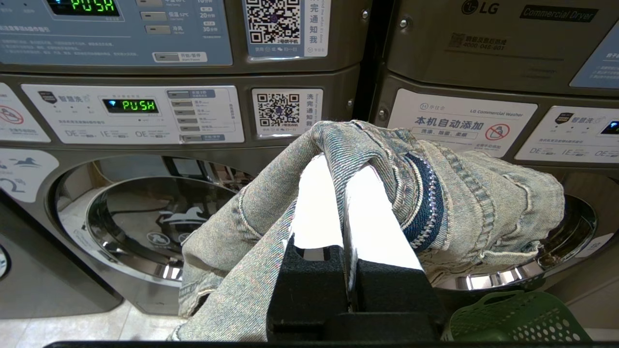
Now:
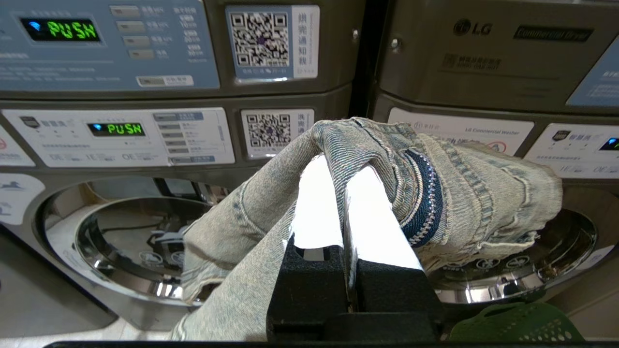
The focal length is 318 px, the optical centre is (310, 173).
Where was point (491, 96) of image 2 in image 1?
[496, 77]
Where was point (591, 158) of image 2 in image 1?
[592, 141]
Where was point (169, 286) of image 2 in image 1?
[175, 269]
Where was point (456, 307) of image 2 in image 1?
[457, 294]
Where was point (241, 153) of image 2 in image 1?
[250, 132]
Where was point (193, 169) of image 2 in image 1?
[202, 148]
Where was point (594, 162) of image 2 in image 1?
[596, 146]
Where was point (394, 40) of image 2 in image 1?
[403, 20]
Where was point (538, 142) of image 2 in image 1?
[541, 124]
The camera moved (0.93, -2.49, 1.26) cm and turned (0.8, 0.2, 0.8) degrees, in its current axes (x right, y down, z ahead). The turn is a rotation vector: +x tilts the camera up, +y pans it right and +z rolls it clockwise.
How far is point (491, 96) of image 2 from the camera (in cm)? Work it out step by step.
In image 1: (496, 77)
Lens distortion: small
With the camera's turn undone = (496, 77) rotated by (-0.8, -0.2, -0.8) degrees = (492, 79)
Parallax in y = 79 - 96 = -17 px
Pixels from centre = 79 - 173 = -94 px
Depth = (focal length * move down - pixels from centre * move ahead) / parallax = (318 * (-2.49) - (-94) * 1.26) / (-17) = (-791.82 - (-118.44)) / (-17) = -673.38 / (-17) = 39.6 cm
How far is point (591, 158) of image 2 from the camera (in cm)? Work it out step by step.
In image 1: (592, 141)
Lens distortion: small
With the camera's turn undone = (592, 141) rotated by (-0.8, -0.2, -0.8) degrees = (589, 142)
Parallax in y = 142 - 158 = -16 px
Pixels from centre = 142 - 173 = -31 px
Depth = (focal length * move down - pixels from centre * move ahead) / parallax = (318 * (-2.49) - (-31) * 1.26) / (-16) = (-791.82 - (-39.06)) / (-16) = -752.76 / (-16) = 47.0 cm
